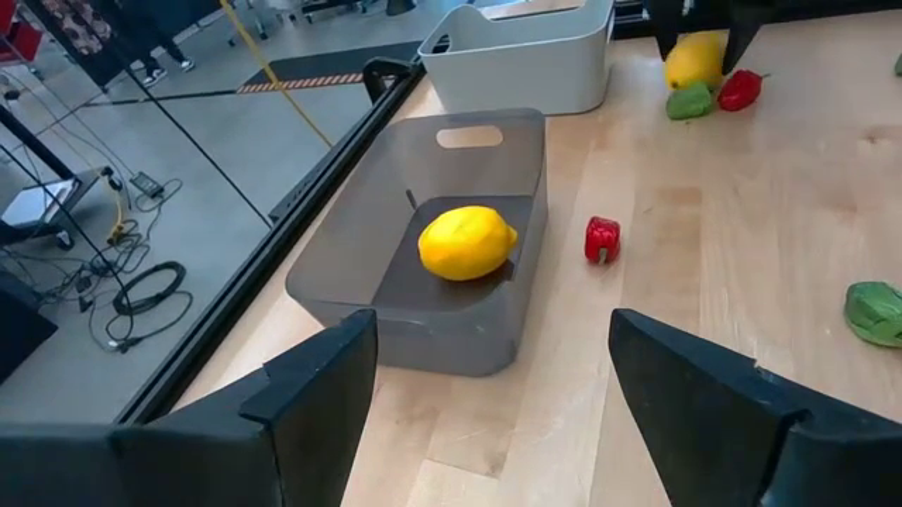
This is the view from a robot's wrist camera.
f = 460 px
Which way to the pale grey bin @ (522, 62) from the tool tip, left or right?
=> right
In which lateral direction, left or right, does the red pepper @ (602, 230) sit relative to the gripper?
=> right
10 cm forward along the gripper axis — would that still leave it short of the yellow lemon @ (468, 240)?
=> yes
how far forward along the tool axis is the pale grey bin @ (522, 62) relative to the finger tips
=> ~38.3 cm
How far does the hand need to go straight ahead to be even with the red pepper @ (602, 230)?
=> ~20.9 cm
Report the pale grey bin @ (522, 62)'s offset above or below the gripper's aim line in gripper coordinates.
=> up by 8.3 cm
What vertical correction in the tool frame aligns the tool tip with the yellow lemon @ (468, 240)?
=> down by 3.9 cm
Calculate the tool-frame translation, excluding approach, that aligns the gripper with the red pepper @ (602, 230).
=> right by 9.2 cm / down by 3.4 cm
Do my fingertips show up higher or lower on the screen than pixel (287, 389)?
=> higher
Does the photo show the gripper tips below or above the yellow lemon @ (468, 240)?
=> below
